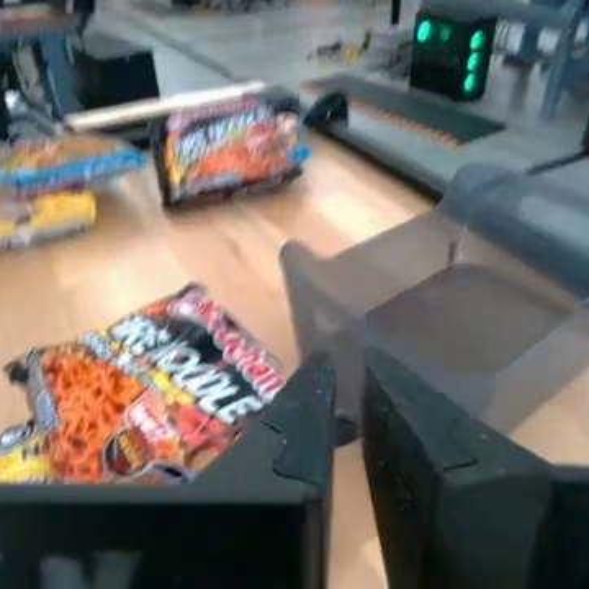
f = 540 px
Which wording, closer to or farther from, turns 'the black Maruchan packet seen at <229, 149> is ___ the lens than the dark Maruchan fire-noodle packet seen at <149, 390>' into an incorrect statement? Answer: closer to
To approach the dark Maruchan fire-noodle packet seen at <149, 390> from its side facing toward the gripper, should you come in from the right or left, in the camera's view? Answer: right
